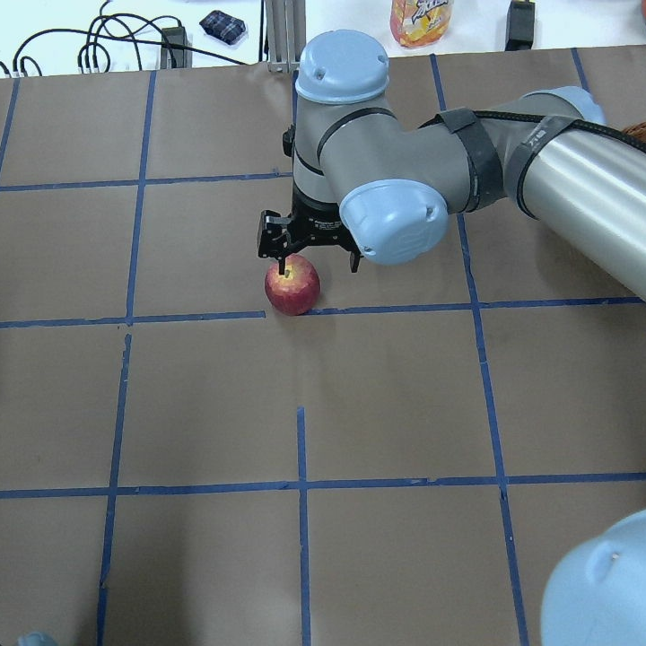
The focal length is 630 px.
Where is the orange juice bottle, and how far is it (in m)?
(414, 23), 1.147 m
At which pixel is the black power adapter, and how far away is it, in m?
(520, 15), 1.175 m
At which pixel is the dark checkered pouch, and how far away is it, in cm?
(227, 29), 121.0 cm
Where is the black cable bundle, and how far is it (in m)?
(172, 39), 1.182 m
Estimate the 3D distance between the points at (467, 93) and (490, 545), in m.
0.707
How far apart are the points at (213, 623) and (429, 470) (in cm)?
31.5
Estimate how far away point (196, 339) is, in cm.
87.3
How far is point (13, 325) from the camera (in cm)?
90.1
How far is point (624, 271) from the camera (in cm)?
39.2
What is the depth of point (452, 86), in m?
1.038
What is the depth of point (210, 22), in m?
1.222
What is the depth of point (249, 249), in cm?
93.6
